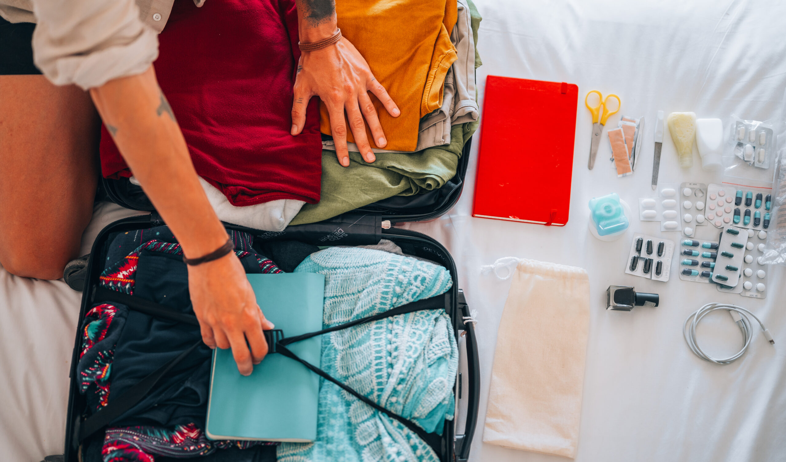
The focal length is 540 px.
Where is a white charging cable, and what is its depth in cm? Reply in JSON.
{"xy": [738, 320], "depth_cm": 78.7}
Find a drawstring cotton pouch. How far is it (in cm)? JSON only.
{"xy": [539, 357], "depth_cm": 76.2}
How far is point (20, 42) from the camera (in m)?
0.697
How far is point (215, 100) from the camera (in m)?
0.692
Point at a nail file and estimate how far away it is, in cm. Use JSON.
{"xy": [657, 148], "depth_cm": 82.5}
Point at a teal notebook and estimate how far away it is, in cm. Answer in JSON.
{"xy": [277, 373], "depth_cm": 64.7}
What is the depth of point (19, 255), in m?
0.727
